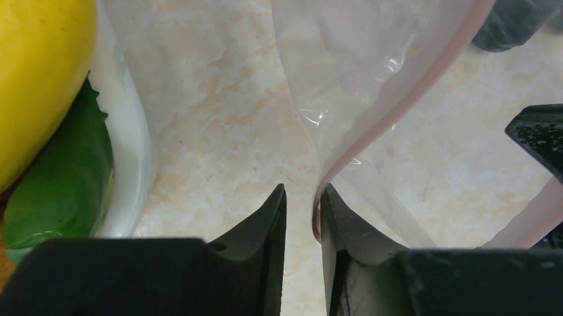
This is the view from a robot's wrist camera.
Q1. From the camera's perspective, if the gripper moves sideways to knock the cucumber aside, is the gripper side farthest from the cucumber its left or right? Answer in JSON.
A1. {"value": "right"}

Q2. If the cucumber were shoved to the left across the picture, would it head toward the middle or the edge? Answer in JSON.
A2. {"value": "the edge"}

